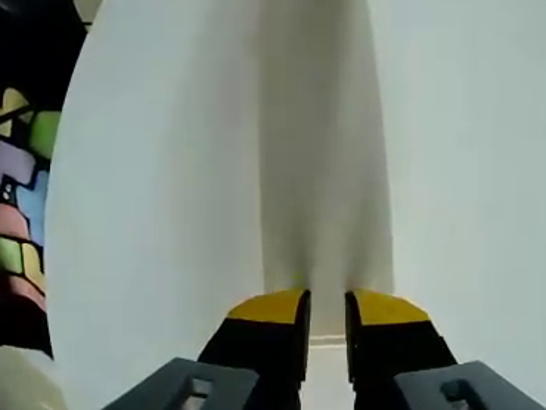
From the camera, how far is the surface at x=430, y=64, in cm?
15.0

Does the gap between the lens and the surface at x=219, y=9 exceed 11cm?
yes

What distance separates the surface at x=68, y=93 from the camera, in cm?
18.6

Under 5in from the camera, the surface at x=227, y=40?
no

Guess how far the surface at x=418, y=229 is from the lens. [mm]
150

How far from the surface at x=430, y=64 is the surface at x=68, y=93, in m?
0.251

